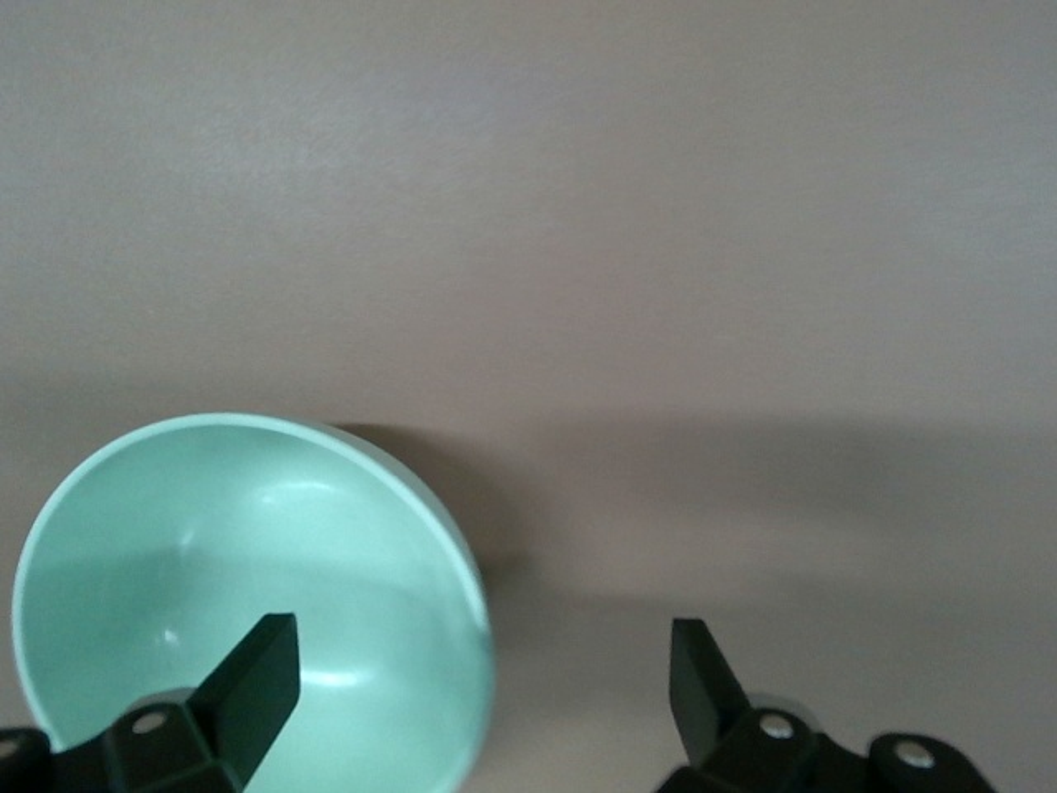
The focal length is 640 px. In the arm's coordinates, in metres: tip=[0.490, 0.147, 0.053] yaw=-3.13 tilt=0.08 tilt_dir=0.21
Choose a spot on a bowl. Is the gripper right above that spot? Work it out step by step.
Bowl: at (203, 524)
Spot straight below the gripper: (495, 613)
Gap right in the picture ≈ -0.104 m
Gap up in the picture ≈ 0.011 m
Picture right, in the arm's axes = (cos(yaw), sin(yaw)) = (cos(-3.13), sin(-3.13)) = (-1.000, -0.012)
Picture up, in the arm's axes = (-sin(yaw), cos(yaw)) = (0.012, -1.000)
Move = gap right × picture right + gap up × picture up = -0.104 × (-1.000, -0.012) + 0.011 × (0.012, -1.000) = (0.104, -0.010) m
New position = tip + move = (0.490, 0.147) + (0.104, -0.010) = (0.594, 0.137) m
Length of the move = √(0.104² + (-0.010)²) = 0.104 m
Lined up (within 0.02 m)? 0.104 ≥ 0.02, so no
